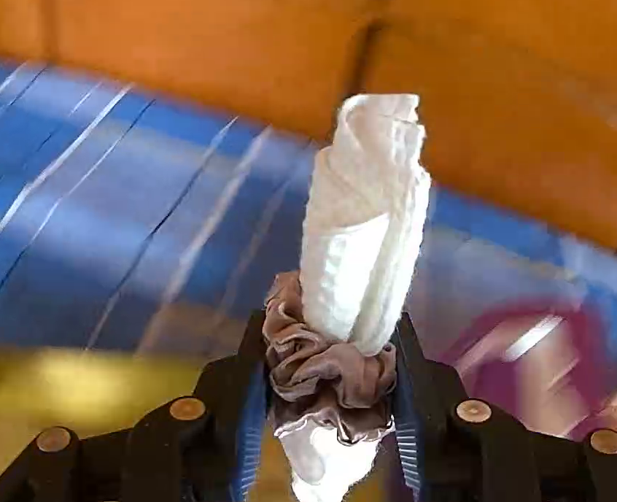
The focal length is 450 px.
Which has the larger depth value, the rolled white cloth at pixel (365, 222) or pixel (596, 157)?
Pixel (596, 157).
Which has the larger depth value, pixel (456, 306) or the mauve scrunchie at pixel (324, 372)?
Pixel (456, 306).
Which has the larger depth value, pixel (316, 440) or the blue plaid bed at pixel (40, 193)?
The blue plaid bed at pixel (40, 193).
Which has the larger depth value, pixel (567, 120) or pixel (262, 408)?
Pixel (567, 120).
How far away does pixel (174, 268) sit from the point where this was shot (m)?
0.334 m.
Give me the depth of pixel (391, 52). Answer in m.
0.379 m.
